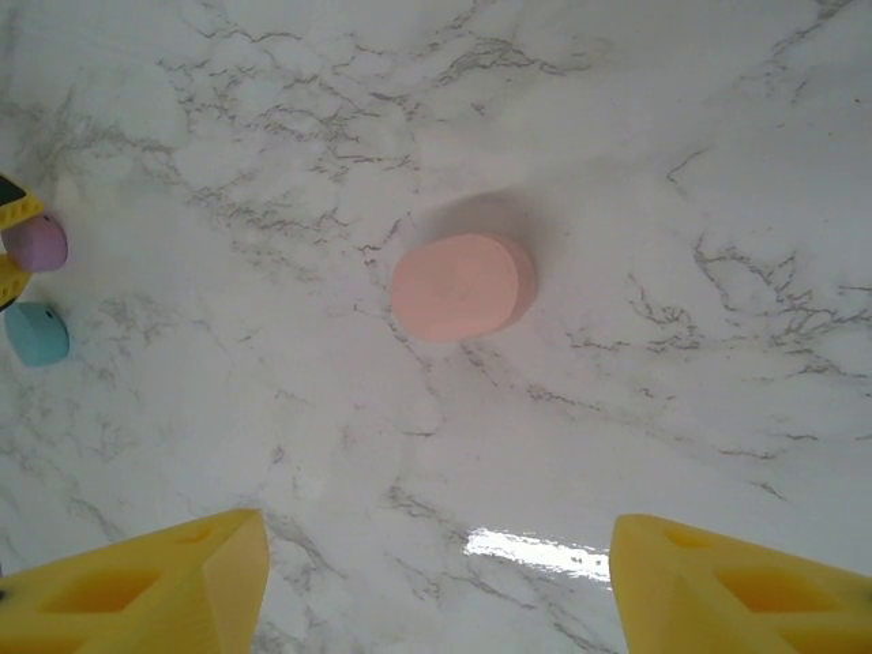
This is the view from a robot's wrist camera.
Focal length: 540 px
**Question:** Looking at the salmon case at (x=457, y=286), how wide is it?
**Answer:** About 4.0 centimeters.

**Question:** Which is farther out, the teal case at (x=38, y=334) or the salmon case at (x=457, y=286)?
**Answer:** The teal case sits farther back.

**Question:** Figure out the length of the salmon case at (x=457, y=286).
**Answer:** Around 6.0 centimeters long.

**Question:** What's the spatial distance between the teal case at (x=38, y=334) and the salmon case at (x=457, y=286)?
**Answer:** approx 37.9 centimeters

